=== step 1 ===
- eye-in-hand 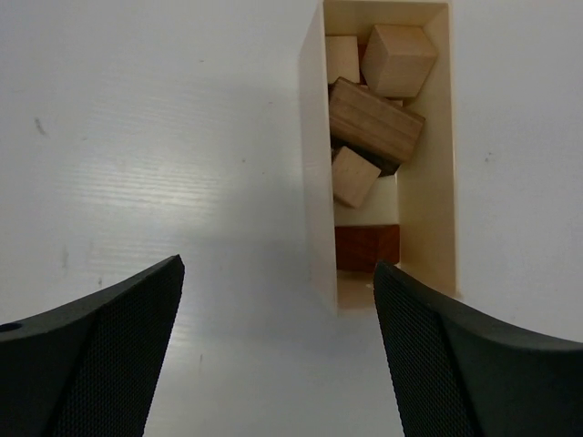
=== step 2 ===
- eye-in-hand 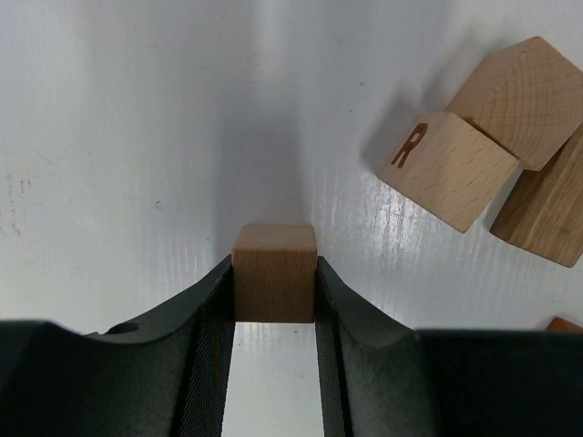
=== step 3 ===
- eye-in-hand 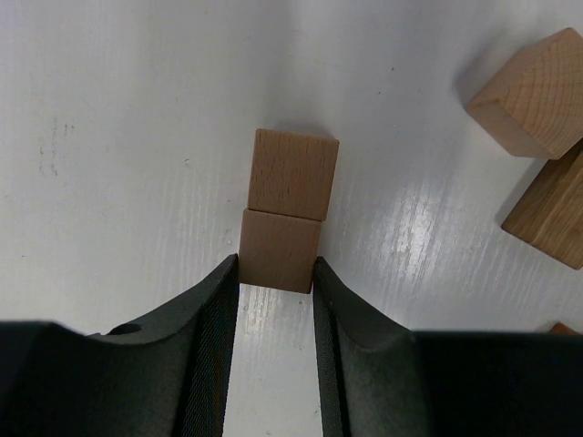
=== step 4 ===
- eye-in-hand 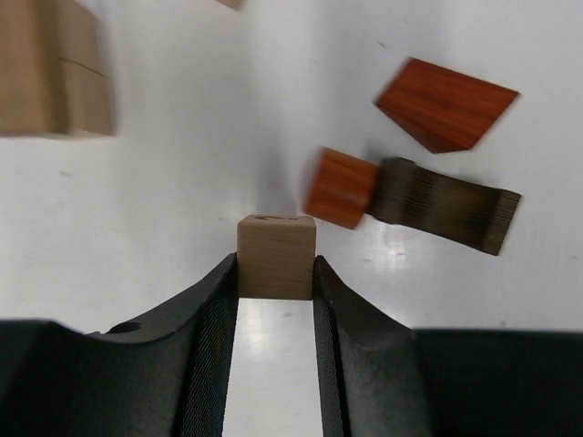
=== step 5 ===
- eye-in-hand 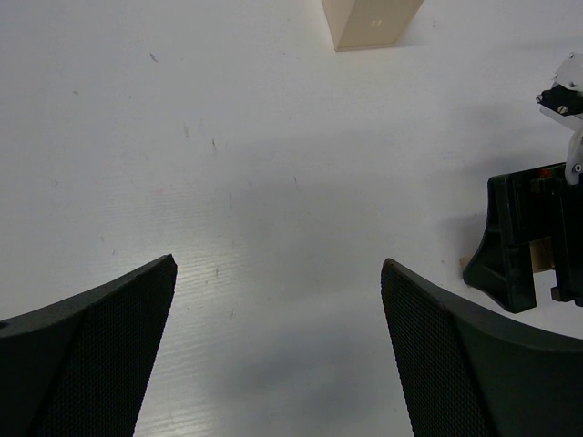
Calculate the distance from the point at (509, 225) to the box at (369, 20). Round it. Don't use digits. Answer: twenty-four centimetres
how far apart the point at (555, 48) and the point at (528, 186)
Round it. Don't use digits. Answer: thirty-one centimetres
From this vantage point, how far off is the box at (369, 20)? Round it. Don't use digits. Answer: thirty-five centimetres
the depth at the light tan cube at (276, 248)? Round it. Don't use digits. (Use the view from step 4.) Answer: thirteen centimetres
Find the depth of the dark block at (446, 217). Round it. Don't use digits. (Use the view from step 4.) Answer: seventeen centimetres
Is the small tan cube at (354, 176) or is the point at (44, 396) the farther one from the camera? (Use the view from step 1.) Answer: the small tan cube at (354, 176)
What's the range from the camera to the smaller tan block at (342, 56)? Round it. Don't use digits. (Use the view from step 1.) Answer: twenty-two centimetres
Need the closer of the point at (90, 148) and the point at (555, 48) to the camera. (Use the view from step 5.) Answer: the point at (90, 148)
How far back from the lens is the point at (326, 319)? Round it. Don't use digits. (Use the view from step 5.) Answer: thirty-two centimetres
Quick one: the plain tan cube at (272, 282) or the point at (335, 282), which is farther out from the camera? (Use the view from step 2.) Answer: the plain tan cube at (272, 282)
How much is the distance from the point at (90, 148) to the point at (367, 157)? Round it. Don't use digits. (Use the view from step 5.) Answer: twenty-six centimetres
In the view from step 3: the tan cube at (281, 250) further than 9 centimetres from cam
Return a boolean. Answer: true
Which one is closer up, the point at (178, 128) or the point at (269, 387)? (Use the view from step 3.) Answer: the point at (178, 128)
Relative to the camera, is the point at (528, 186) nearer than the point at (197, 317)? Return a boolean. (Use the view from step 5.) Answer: true
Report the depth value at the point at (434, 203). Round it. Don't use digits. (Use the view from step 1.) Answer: twenty-two centimetres
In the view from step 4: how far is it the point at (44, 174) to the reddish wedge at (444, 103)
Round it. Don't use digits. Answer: twenty-one centimetres
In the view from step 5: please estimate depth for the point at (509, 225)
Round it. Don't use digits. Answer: twenty-four centimetres
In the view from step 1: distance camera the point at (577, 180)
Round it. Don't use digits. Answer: twenty-eight centimetres
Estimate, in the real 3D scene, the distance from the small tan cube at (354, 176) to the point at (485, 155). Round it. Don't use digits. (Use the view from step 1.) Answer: twelve centimetres
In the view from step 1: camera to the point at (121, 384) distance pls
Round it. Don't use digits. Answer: ten centimetres
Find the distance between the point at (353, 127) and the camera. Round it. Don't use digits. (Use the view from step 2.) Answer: fourteen centimetres
